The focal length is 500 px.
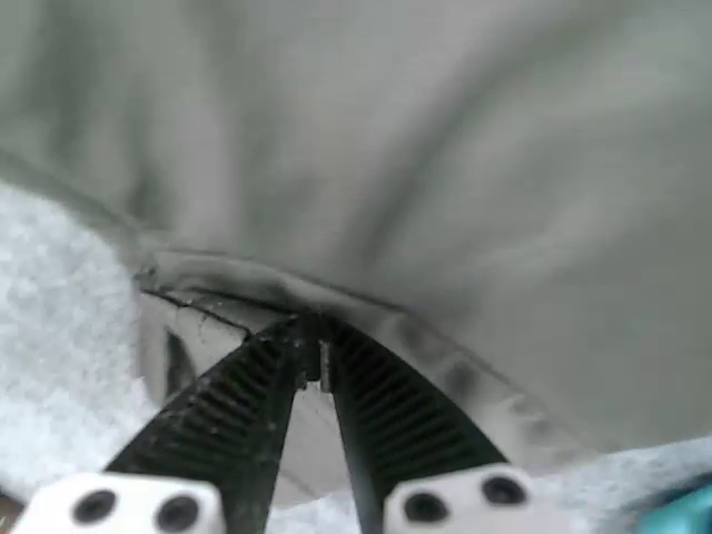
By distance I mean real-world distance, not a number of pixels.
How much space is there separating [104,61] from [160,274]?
5.5 centimetres

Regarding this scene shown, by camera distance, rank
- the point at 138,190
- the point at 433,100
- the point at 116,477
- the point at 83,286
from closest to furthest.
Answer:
1. the point at 116,477
2. the point at 433,100
3. the point at 138,190
4. the point at 83,286

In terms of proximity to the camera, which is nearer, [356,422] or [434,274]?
[356,422]

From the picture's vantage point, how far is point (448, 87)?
0.321 ft

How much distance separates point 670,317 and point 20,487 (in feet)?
0.904

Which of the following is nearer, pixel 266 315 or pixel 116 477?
pixel 116 477

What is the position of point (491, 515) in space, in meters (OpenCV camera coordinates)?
(0.020, 0.037, 0.073)

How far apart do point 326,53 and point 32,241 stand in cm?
10.4

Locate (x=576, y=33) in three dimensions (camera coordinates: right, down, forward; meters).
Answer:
(0.041, -0.041, 0.091)

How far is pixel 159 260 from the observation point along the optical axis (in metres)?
0.135

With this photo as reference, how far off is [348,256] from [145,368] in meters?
0.089

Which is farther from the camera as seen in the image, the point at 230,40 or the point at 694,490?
the point at 694,490

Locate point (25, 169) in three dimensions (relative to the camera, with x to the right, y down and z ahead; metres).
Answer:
(-0.079, -0.022, 0.123)

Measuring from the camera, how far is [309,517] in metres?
0.218

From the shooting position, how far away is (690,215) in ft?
0.345

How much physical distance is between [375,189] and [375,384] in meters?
0.042

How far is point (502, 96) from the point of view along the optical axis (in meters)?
0.098

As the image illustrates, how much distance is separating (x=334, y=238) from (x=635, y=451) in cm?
12.3

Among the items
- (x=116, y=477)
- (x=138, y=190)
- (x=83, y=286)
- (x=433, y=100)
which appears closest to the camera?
(x=116, y=477)

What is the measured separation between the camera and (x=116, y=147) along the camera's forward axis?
0.384ft

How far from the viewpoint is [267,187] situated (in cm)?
11.6

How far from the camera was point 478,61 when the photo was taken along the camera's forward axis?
0.309 feet

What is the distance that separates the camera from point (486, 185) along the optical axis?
0.355ft
